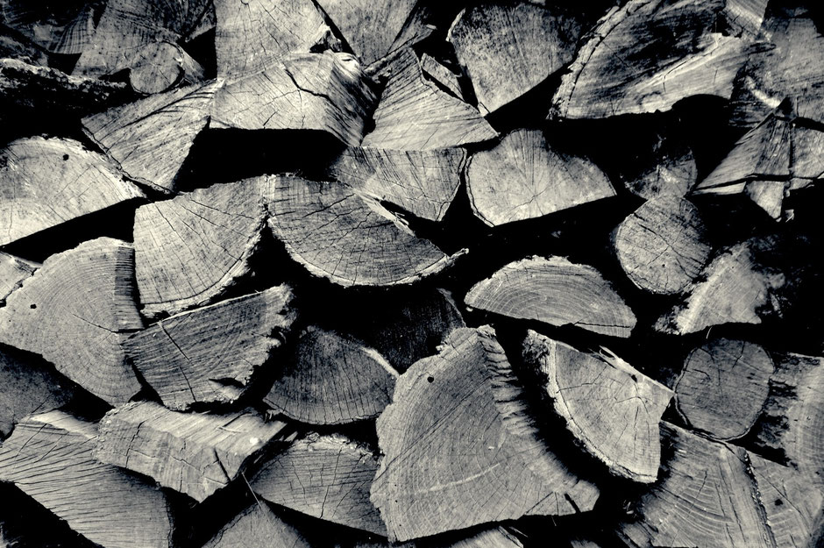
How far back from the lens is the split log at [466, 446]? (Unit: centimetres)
46.3 centimetres

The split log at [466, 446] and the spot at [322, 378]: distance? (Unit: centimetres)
13.4 centimetres

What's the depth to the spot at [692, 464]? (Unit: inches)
19.0 inches

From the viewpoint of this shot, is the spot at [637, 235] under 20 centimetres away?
no

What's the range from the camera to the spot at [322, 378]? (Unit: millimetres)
484 millimetres

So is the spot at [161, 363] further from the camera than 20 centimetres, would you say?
yes

